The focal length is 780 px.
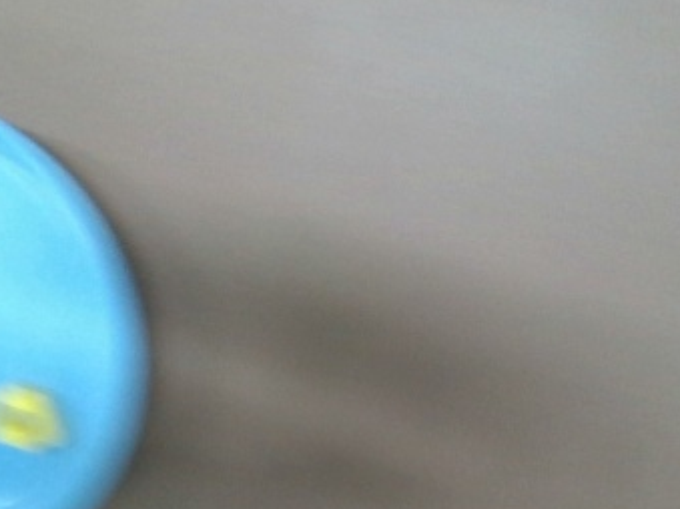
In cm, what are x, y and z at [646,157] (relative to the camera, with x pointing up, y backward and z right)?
(3.4, -28.8, 10.8)

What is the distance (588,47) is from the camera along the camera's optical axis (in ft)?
0.93

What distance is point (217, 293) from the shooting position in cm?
30.3

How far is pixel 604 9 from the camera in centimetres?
28.3

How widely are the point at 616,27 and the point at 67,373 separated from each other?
239 millimetres

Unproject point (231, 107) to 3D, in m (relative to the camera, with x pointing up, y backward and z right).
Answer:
(0.055, -0.293, -0.041)

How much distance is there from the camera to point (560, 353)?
11.75 inches

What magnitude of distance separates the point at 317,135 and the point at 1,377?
6.34 inches

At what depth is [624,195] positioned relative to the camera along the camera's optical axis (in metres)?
0.29

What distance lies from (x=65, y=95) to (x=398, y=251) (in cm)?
14.1

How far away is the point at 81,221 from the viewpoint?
292 millimetres

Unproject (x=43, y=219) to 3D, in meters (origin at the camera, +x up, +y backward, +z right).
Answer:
(0.014, -0.295, -0.116)

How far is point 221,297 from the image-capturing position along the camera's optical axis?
30.3cm

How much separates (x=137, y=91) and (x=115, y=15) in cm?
2.9

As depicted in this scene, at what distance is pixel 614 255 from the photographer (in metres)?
0.29

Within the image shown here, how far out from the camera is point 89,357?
29.5 cm

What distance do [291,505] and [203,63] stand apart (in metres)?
0.18

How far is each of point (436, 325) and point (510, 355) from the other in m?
0.03
